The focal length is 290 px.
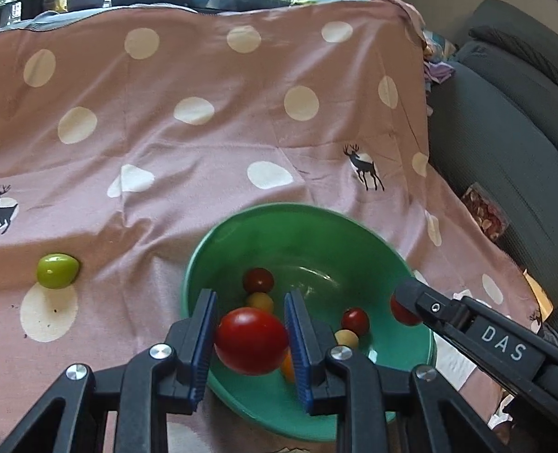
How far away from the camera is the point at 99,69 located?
0.356m

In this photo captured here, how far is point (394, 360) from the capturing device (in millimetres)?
223

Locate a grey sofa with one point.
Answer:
(531,133)

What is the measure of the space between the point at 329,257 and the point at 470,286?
312 millimetres

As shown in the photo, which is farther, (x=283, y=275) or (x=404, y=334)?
(x=283, y=275)

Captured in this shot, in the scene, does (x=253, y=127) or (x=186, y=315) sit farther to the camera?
(x=253, y=127)

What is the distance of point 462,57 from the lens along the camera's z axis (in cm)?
65.8

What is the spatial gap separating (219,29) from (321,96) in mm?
241

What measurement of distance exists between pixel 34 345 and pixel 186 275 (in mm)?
169

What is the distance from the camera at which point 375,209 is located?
44.4cm

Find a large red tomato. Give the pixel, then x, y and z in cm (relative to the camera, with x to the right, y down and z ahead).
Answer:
[251,341], at (-1.0, 4.4, 10.2)

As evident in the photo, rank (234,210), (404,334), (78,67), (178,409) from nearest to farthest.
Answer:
1. (178,409)
2. (404,334)
3. (234,210)
4. (78,67)

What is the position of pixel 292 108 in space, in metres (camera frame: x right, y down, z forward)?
(0.027, -0.215, 0.486)

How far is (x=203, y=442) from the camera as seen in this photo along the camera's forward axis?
14.2cm

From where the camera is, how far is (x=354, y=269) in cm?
28.5

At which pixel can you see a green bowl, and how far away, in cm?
(300, 226), 27.6 cm

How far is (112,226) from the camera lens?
239 mm

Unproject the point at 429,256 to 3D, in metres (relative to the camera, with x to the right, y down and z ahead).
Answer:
(0.246, 0.047, 0.415)

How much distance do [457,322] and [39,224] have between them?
0.361m

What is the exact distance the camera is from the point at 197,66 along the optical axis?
0.438 meters
